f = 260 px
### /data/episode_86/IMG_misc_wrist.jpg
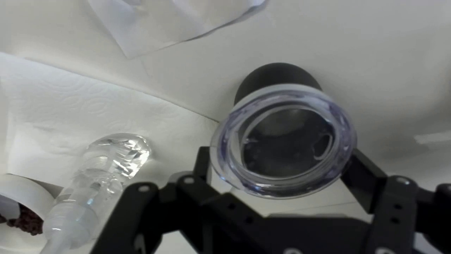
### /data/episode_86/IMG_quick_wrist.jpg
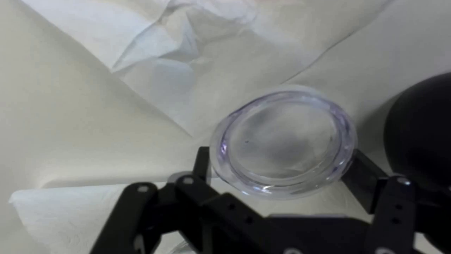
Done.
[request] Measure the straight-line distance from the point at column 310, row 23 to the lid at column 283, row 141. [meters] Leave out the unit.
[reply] 0.080
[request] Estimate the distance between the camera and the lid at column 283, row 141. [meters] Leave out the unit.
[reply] 0.188
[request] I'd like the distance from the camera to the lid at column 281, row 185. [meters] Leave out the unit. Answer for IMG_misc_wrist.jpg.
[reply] 0.164
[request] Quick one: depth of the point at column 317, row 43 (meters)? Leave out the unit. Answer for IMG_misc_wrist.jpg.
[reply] 0.269
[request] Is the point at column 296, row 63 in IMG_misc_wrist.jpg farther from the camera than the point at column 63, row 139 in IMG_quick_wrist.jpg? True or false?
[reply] true
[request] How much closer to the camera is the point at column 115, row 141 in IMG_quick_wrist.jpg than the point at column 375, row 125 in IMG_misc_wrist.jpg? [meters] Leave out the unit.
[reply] 0.145
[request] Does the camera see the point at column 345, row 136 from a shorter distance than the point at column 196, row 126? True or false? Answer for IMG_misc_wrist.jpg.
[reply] true
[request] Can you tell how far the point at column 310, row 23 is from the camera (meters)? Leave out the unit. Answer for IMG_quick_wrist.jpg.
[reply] 0.146
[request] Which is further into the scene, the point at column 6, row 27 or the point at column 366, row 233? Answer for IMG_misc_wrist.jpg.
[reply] point at column 6, row 27
